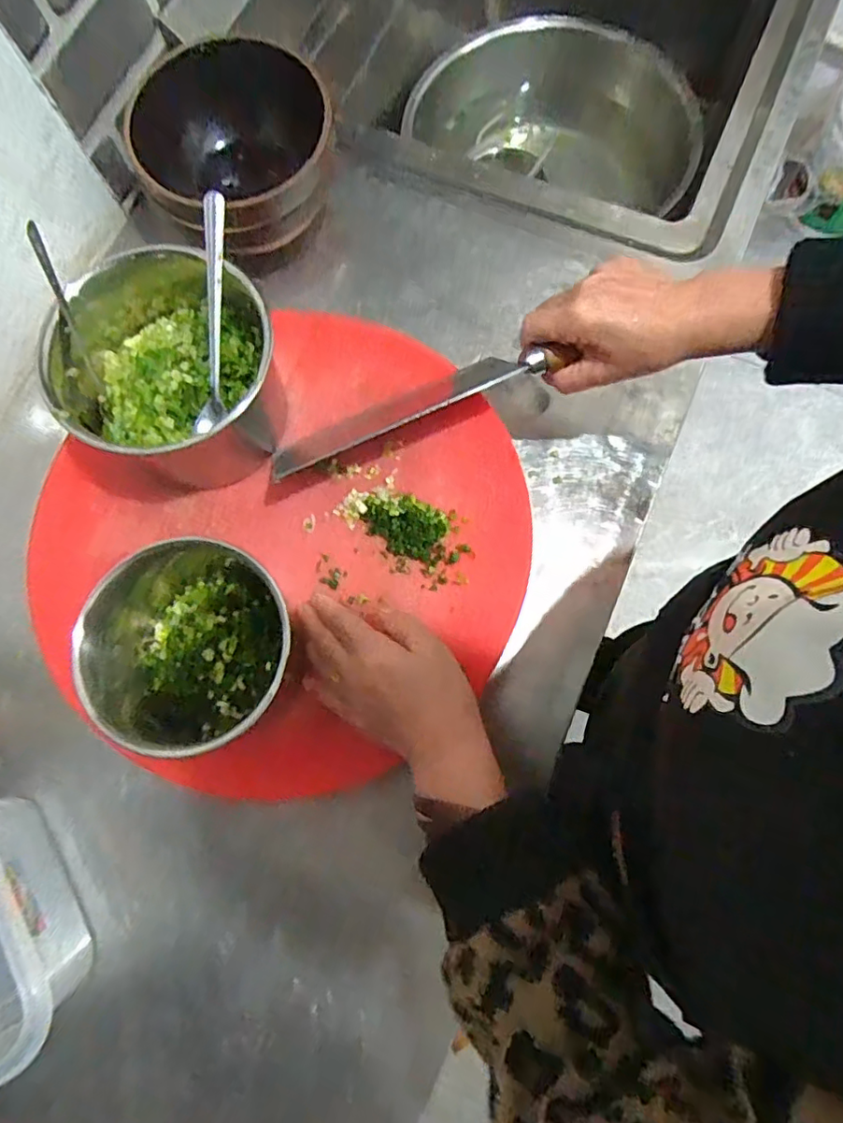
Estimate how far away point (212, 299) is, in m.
0.411
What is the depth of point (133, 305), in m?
0.406
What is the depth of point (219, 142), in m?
0.506
